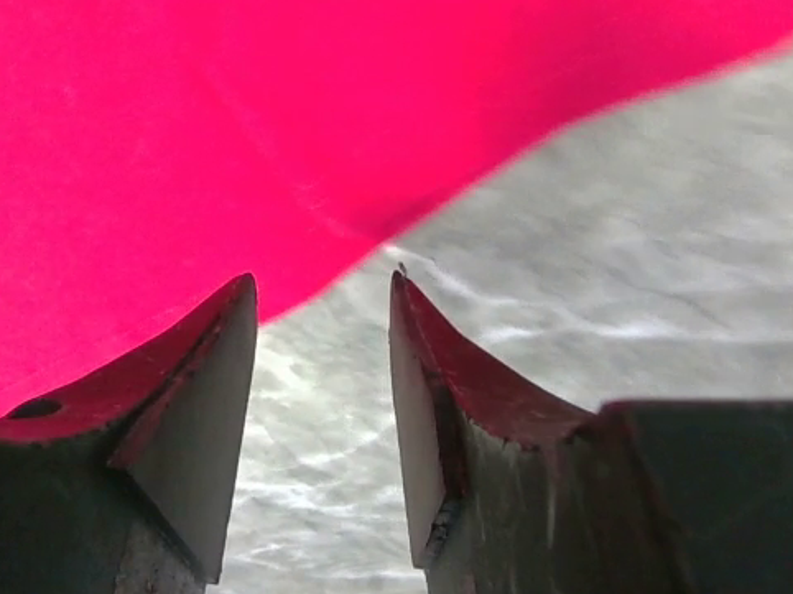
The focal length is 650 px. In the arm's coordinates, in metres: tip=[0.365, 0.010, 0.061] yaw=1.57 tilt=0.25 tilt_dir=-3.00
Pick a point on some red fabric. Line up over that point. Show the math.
Red fabric: at (127, 64)
Where the gripper would land: (332, 180)
Gap right in the image ≈ -0.053 m
Gap up in the image ≈ 0.035 m
Image right, in the arm's axes = (cos(yaw), sin(yaw)) = (cos(1.57), sin(1.57)) = (0.001, 1.000)
Image up, in the arm's axes = (-sin(yaw), cos(yaw)) = (-1.000, 0.001)
Move = gap right × image right + gap up × image up = -0.053 × (0.001, 1.000) + 0.035 × (-1.000, 0.001) = (-0.035, -0.053) m
Goal = tip + move = (0.365, 0.010) + (-0.035, -0.053) = (0.330, -0.043) m
Distance to move = √((-0.035)² + (-0.053)²) = 0.064 m
Lined up before moving (within 0.02 m)? 0.064 ≥ 0.02, so no
